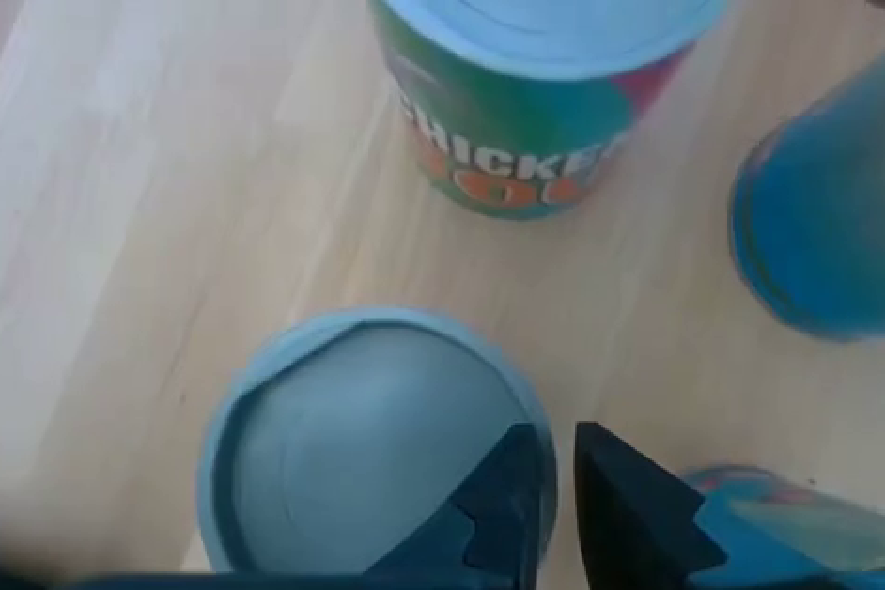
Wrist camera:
Looking at this photo, what's the depth of the green can at (515,113)?
3.9 in.

How much should the hand move in the plane normal to the approach direction to point right at the green can at (515,113)?
0.2 in to the left, 2.2 in up.

